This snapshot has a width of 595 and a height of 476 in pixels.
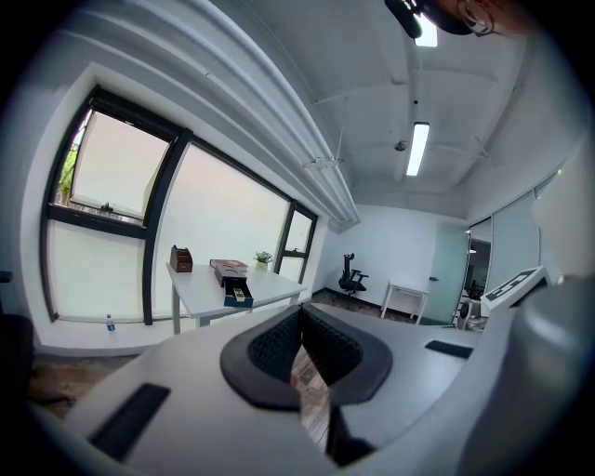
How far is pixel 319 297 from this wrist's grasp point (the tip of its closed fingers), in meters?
3.136

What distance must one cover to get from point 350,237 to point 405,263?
4.804 ft

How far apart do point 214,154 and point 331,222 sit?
245.5cm

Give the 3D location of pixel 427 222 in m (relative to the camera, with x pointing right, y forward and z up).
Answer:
(2.965, 2.565, 0.348)

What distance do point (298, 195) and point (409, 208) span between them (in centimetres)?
279.2

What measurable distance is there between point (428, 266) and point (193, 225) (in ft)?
13.469

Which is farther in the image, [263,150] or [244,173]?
[244,173]

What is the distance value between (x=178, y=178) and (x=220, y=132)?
526 mm

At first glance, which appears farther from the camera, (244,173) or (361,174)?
(361,174)

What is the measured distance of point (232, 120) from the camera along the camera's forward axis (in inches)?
34.62

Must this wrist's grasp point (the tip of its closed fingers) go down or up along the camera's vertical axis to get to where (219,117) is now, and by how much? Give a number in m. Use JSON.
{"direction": "up", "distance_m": 0.976}

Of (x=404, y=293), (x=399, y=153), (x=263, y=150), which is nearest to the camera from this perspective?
(x=263, y=150)

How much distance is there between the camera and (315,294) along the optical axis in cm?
301.2

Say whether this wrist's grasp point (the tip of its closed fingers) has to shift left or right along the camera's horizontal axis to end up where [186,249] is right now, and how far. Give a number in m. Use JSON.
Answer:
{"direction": "left", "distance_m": 0.755}

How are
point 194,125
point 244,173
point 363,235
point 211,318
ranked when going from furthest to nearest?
point 363,235 > point 244,173 > point 194,125 > point 211,318

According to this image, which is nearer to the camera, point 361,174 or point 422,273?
point 422,273

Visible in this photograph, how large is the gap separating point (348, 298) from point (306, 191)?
2657mm

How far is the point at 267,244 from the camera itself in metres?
1.979

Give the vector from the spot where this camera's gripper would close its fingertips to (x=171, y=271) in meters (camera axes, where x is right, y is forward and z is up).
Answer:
(-0.754, 0.537, -0.143)

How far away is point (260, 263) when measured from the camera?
131.2 cm

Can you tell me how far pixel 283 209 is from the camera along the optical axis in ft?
6.981

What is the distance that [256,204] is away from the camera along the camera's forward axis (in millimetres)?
1691

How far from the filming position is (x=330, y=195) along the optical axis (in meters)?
2.203

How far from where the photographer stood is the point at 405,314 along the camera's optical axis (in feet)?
7.976

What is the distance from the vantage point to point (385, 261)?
9.614 feet

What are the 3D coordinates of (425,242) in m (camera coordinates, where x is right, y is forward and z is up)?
(2.855, 2.535, -0.102)

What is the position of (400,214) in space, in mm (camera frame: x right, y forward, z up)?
(2438, 2923, 563)
